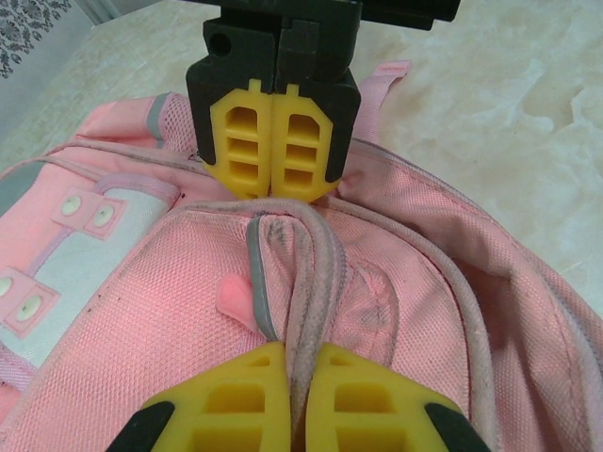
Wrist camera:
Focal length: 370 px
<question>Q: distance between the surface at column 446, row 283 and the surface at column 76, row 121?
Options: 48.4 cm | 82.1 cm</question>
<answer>48.4 cm</answer>
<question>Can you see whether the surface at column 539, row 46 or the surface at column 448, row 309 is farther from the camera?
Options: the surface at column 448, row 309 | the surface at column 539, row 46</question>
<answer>the surface at column 539, row 46</answer>
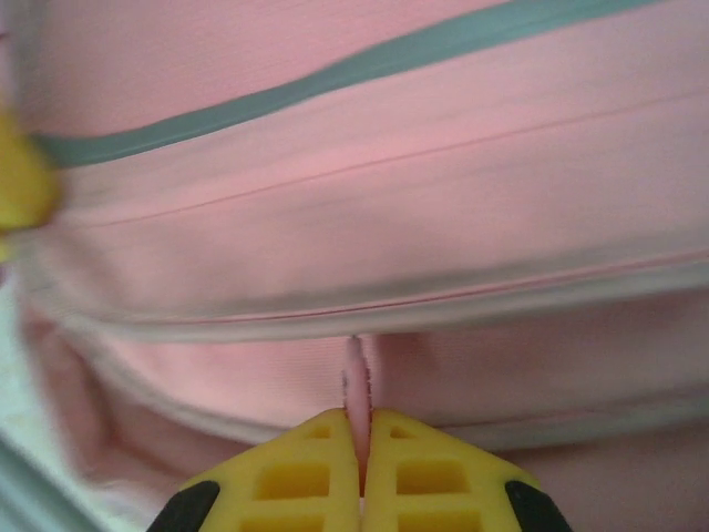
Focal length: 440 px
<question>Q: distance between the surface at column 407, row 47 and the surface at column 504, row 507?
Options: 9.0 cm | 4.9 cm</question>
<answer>9.0 cm</answer>
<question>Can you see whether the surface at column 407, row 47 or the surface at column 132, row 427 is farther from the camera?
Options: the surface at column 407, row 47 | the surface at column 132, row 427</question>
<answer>the surface at column 132, row 427</answer>
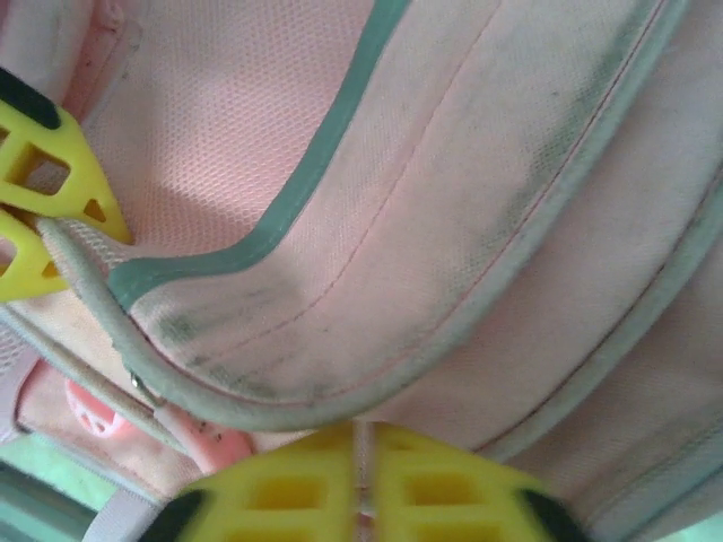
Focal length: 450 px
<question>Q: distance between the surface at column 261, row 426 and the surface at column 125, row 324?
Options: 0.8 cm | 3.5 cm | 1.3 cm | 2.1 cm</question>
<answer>3.5 cm</answer>
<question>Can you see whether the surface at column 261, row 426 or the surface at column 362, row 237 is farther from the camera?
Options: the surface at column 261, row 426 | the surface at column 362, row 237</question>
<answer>the surface at column 362, row 237</answer>
